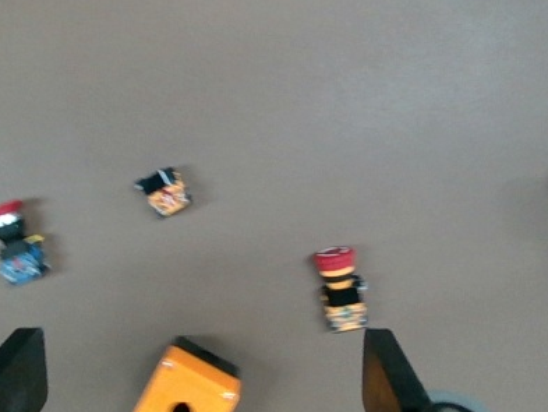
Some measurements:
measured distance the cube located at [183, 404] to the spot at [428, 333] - 24.5 cm
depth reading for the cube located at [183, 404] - 49.6 cm
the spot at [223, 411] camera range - 48.8 cm
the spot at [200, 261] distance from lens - 54.0 cm
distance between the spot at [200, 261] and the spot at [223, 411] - 13.8 cm
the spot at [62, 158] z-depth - 53.1 cm
